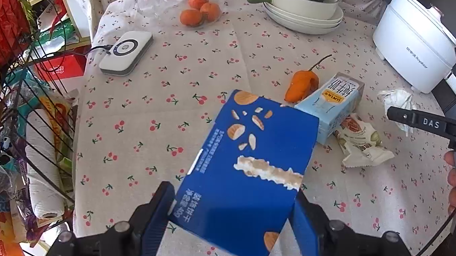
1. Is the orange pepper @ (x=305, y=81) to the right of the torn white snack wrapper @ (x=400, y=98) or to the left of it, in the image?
Left
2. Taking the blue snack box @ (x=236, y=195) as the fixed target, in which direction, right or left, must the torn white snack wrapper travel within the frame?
Left
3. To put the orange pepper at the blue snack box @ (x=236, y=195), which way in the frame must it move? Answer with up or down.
Down
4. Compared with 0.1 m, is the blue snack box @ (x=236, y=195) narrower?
Yes
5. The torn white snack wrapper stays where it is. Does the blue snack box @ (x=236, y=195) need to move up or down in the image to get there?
Up
